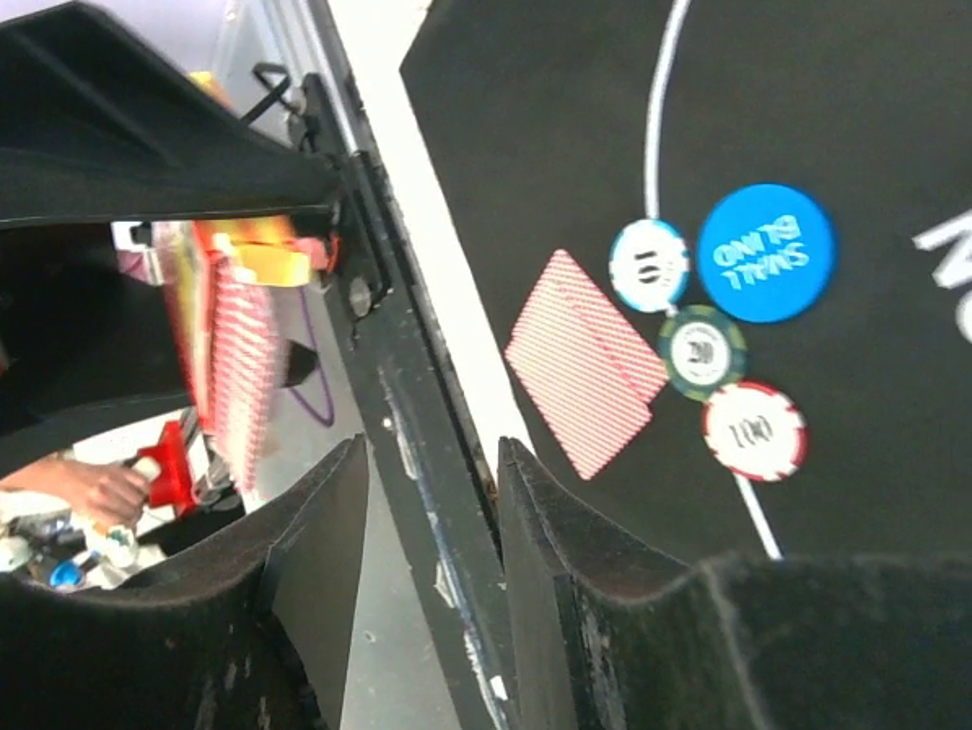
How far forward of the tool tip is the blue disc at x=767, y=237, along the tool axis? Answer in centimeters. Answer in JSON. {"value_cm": 10.3}
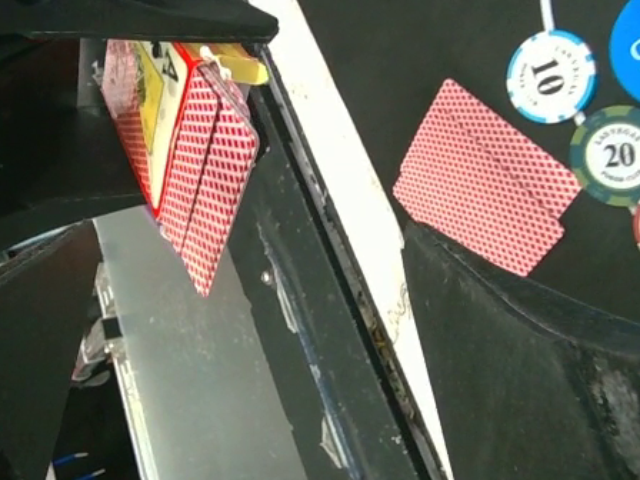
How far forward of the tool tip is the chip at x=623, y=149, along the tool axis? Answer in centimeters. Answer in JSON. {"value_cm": 6.3}
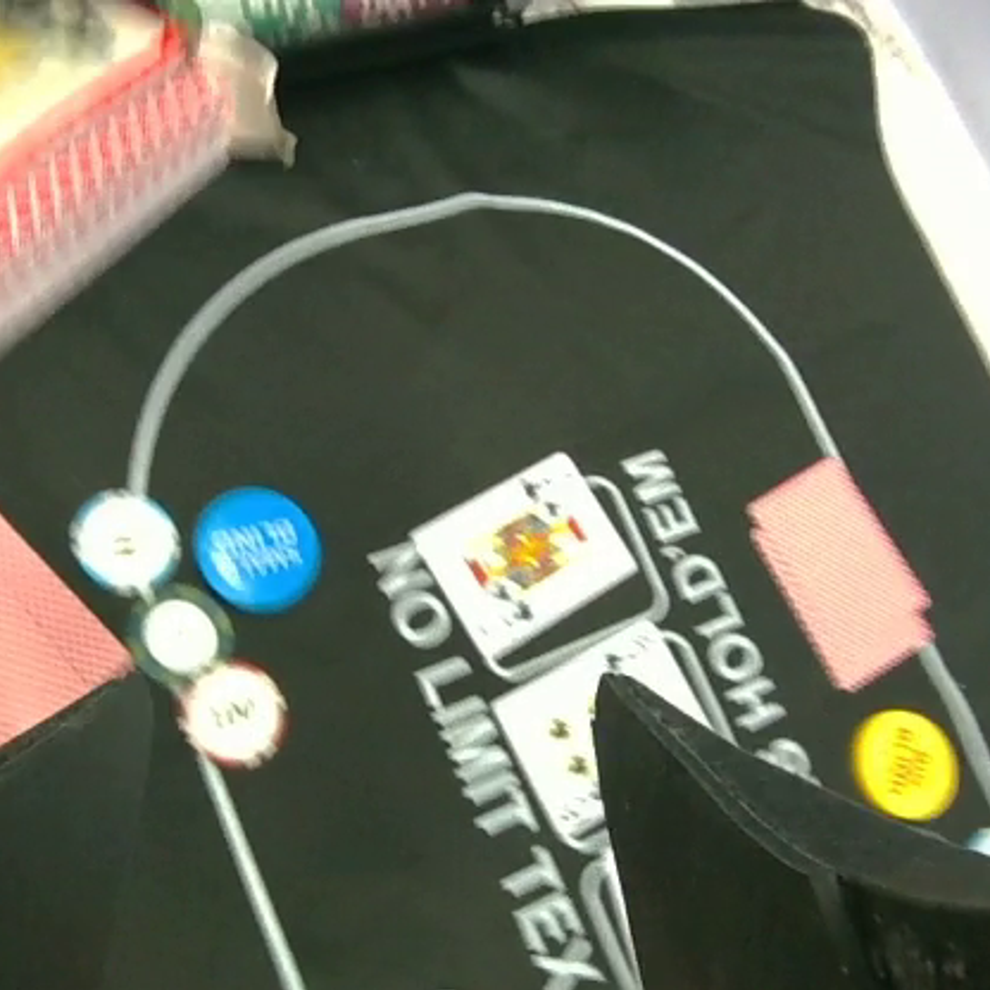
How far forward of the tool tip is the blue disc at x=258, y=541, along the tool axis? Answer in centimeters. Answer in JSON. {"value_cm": 18.1}
